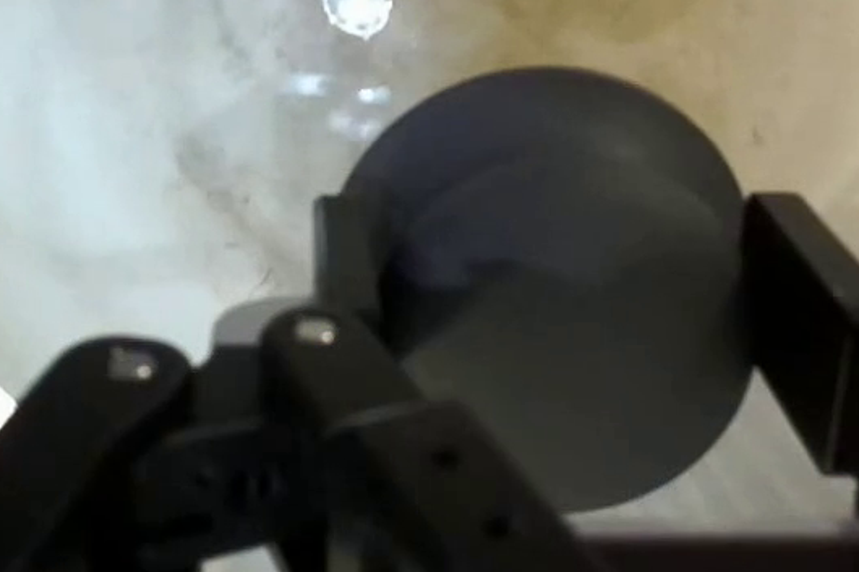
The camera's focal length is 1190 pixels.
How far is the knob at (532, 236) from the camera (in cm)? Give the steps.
True span ≈ 5.9 cm
Opposite edges: (399, 119), (734, 413)
Span in pixels = √((734 - 399)² + (413 - 119)²) = 446 px
Depth = focal length × true span / span in pixels = 1190 × 5.9 / 446 = 15.7 cm
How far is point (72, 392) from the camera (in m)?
0.11
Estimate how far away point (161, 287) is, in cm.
21.4
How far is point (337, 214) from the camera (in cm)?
15.6
